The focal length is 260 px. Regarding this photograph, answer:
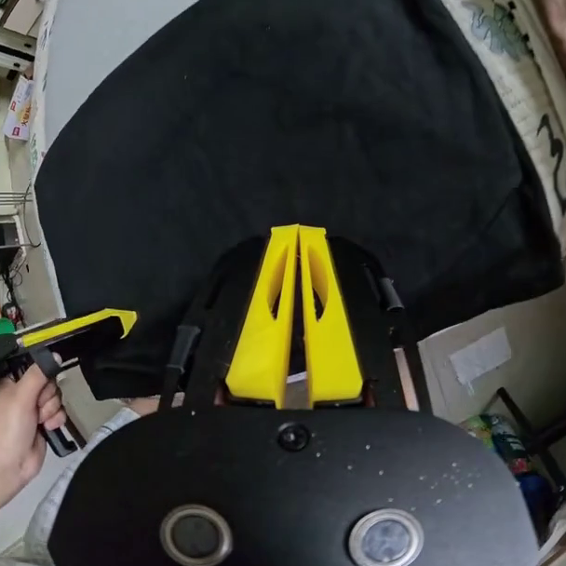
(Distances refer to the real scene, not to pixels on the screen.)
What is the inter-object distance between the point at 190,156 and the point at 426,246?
0.698 ft

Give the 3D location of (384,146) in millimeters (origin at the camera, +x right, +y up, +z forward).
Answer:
(75, 99, 167)

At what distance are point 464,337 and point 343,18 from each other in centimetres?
89.7

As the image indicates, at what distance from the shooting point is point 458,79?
0.440 ft

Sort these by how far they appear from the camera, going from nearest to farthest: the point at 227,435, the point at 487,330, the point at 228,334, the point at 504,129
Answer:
the point at 227,435 → the point at 228,334 → the point at 504,129 → the point at 487,330

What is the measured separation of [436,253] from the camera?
0.179 meters

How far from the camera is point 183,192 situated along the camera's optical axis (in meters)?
0.218

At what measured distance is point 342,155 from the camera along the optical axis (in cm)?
17.7

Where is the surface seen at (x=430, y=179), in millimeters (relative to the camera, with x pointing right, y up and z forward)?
(110, 74, 165)

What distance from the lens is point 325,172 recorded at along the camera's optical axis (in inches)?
7.23

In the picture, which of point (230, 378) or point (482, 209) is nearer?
point (230, 378)

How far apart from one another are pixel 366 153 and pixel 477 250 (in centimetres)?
11.9

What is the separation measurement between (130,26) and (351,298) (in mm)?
433

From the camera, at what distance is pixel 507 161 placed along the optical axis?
142 mm

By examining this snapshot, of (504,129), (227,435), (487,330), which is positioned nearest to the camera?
(227,435)

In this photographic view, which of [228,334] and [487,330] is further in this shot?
[487,330]

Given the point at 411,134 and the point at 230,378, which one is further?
the point at 411,134

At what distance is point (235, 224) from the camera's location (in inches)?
8.37

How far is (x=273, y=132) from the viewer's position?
184mm

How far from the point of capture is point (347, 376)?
65mm

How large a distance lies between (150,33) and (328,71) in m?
0.250

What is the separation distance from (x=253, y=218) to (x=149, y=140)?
137mm

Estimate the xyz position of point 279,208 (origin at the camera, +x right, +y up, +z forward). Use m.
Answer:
(-0.003, 0.058, 0.199)
